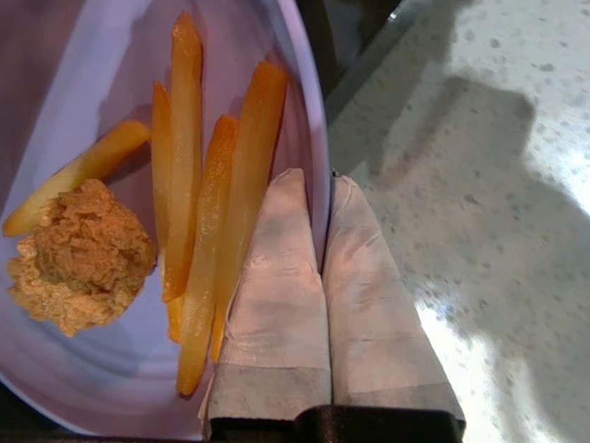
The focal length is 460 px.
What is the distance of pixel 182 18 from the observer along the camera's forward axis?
148 mm

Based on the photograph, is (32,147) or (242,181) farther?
(32,147)

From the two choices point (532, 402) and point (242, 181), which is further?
point (532, 402)

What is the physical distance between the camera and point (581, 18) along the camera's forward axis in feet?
0.476

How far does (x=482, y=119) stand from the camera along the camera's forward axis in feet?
0.536

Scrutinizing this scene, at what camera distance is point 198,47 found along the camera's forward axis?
0.148m

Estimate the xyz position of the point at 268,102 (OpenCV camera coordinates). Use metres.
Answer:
(-0.008, -0.033, 0.127)

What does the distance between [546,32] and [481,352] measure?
12.1 cm

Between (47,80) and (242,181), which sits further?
(47,80)

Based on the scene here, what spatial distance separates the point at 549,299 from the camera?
175 mm

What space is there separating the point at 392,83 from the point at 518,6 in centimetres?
4.6

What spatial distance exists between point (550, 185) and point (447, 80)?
0.051 metres

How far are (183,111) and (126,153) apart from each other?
3.8 cm

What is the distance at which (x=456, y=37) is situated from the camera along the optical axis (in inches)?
6.22

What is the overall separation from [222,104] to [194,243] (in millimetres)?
46

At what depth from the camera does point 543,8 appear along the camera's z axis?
147 mm

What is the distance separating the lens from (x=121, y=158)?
170 mm

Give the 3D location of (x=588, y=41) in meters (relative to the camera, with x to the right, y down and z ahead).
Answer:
(0.091, -0.056, 0.146)

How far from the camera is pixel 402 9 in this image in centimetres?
16.1

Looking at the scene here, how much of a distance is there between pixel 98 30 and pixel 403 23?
11.4 centimetres

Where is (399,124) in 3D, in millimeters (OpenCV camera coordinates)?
(39, -36, 174)
